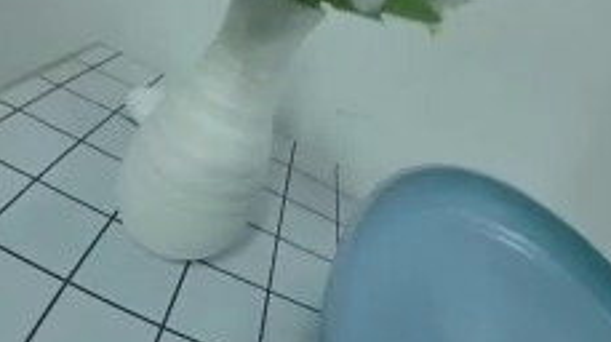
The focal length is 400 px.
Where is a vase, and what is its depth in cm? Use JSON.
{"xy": [209, 156], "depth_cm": 23.8}
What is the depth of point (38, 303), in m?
0.197
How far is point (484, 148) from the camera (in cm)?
58.5
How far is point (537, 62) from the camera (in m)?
0.525
